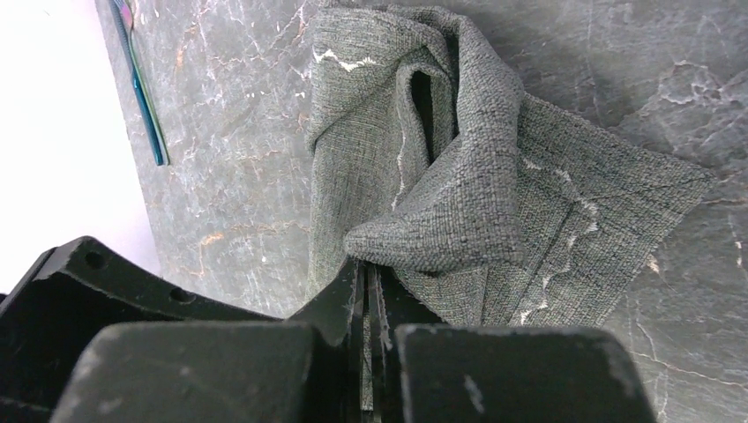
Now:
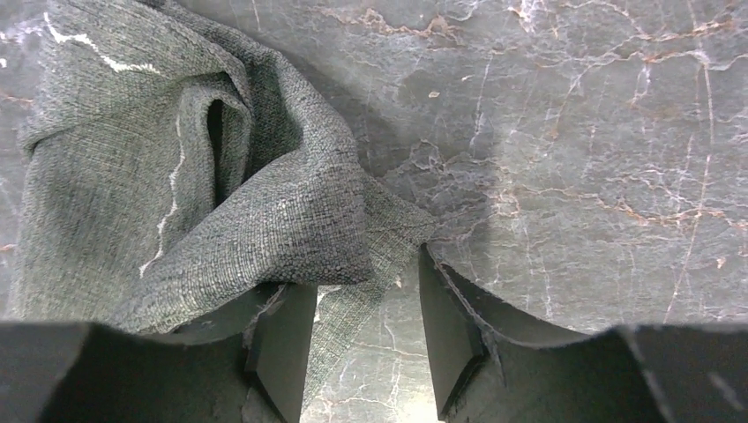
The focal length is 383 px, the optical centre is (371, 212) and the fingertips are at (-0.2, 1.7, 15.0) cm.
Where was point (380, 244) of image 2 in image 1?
[620, 213]
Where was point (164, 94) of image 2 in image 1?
[387, 85]
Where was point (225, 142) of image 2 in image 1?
[435, 117]
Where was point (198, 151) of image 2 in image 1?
[411, 126]
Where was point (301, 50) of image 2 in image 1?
[505, 4]
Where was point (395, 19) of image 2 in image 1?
out of view
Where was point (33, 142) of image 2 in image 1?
[312, 143]
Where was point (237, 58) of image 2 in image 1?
[435, 29]
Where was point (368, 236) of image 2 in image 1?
[602, 204]
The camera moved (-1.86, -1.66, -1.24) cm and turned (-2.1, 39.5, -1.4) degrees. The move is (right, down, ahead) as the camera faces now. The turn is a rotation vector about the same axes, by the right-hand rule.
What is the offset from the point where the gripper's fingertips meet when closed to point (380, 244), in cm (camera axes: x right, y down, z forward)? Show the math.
Match in image 1: (620, 213)
Lens distortion: small
Corrected for the turn = (620, 213) rotated by (2.1, -39.5, 1.4) degrees = (328, 201)
Shift in x = 328 − 380 = -52 px
Pixels from centre = 328 − 371 = -43 px
Depth = (focal length × move right − pixels from centre × move ahead) ÷ shift = (383 × (-1.86) − (-43) × (-1.24)) ÷ (-52) = (-712.38 − 53.32) ÷ (-52) = -765.7 ÷ (-52) = 14.7 cm
Right of the camera = (x − centre x) × depth ÷ focal length = (380 − 371) × 14.7 ÷ 383 = 0.3 cm
Down from the camera = (y − centre y) × depth ÷ focal length = (244 − 212) × 14.7 ÷ 383 = 1.2 cm
From the fingertips = (right, down, depth) − fingertips = (0.3, 1.2, 14.7) − (-0.2, 1.7, 15.0) = (0.5, -0.5, -0.3) cm
Would the fingertips close on that exact spot? yes
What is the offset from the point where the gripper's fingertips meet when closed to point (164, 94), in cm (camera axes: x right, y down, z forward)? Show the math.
Match in image 1: (387, 85)
Lens distortion: small
Corrected for the turn = (387, 85) rotated by (2.1, -39.5, 1.4) degrees = (84, 31)
Shift in x = 84 − 164 = -80 px
Pixels from centre = 84 − 371 = -287 px
Depth = (focal length × move right − pixels from centre × move ahead) ÷ shift = (383 × (-1.86) − (-287) × (-1.24)) ÷ (-80) = (-712.38 − 355.88) ÷ (-80) = -1068.26 ÷ (-80) = 13.4 cm
Right of the camera = (x − centre x) × depth ÷ focal length = (164 − 371) × 13.4 ÷ 383 = -7.2 cm
Down from the camera = (y − centre y) × depth ÷ focal length = (94 − 212) × 13.4 ÷ 383 = -4.1 cm
From the fingertips = (right, down, depth) − fingertips = (-7.2, -4.1, 13.4) − (-0.2, 1.7, 15.0) = (-7.0, -5.8, -1.6) cm
Would the fingertips close on that exact spot? no
